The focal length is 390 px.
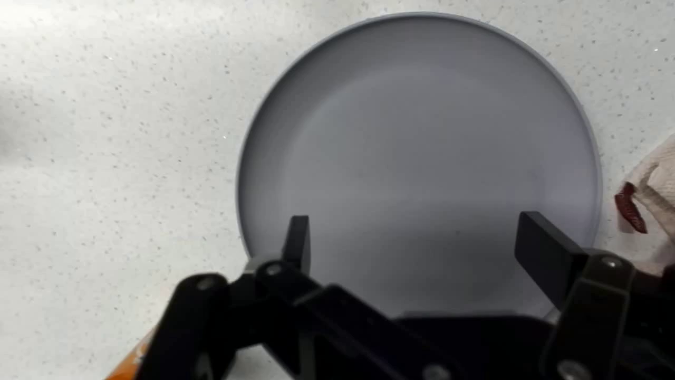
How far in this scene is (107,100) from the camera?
29.4 centimetres

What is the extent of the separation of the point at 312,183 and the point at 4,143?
0.24m

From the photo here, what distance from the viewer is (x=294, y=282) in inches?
4.34

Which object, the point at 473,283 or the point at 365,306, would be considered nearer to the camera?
the point at 365,306

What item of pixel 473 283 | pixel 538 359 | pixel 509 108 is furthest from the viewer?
pixel 473 283

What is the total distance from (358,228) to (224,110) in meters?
0.14

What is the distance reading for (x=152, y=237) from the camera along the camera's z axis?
31.3cm

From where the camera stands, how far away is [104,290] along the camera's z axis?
1.060 feet

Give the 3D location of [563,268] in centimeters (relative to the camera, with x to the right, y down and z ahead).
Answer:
(7.4, 2.6, 12.9)

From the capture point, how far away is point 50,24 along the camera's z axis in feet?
0.94

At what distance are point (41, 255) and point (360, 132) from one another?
28.1cm

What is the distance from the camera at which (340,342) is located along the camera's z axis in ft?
0.27

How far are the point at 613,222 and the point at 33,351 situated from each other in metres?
0.49

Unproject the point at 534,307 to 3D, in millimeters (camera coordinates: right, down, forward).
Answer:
(152, 92, 303)

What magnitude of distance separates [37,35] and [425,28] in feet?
0.94

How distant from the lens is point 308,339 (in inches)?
3.82

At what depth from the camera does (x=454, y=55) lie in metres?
0.28

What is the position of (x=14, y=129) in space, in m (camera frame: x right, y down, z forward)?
(-0.254, -0.047, 0.301)

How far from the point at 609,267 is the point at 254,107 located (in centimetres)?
24.3

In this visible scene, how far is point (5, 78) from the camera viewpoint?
0.29 meters

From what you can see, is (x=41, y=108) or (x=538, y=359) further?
(x=41, y=108)

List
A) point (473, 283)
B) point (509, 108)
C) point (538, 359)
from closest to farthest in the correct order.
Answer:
1. point (538, 359)
2. point (509, 108)
3. point (473, 283)

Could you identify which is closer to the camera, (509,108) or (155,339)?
(155,339)
